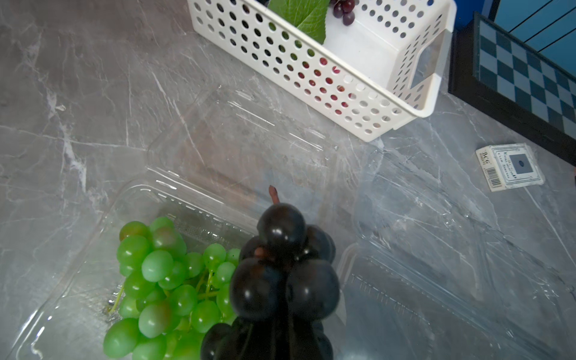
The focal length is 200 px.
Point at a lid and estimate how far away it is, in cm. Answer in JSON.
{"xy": [235, 148], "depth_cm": 23.6}
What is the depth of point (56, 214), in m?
0.180
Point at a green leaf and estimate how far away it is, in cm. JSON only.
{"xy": [302, 13], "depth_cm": 21.3}
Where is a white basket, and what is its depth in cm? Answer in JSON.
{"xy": [394, 43], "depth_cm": 33.6}
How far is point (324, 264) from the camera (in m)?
0.080
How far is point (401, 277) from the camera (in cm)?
24.3
